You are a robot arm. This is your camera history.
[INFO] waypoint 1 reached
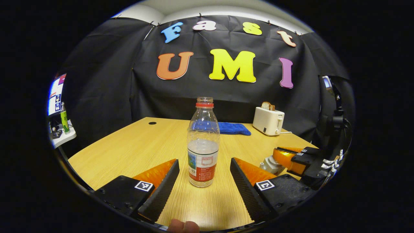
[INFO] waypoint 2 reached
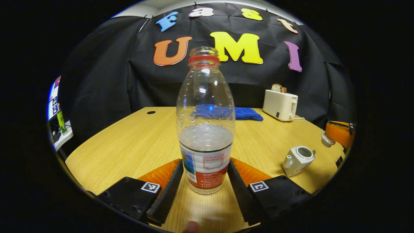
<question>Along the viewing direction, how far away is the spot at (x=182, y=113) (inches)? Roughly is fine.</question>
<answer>Approx. 3 inches</answer>
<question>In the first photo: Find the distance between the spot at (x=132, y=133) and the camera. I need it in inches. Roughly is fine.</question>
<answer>Approx. 16 inches</answer>
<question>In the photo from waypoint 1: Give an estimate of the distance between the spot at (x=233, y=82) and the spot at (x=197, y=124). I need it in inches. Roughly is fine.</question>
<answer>Approx. 24 inches</answer>
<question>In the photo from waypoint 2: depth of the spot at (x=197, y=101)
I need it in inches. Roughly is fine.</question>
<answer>Approx. 3 inches</answer>
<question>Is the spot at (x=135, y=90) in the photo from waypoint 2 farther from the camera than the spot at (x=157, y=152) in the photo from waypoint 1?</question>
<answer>Yes</answer>
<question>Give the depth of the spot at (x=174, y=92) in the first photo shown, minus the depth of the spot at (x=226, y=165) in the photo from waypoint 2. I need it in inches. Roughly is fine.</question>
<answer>23 inches</answer>
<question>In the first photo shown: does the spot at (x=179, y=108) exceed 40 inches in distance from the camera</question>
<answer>No</answer>
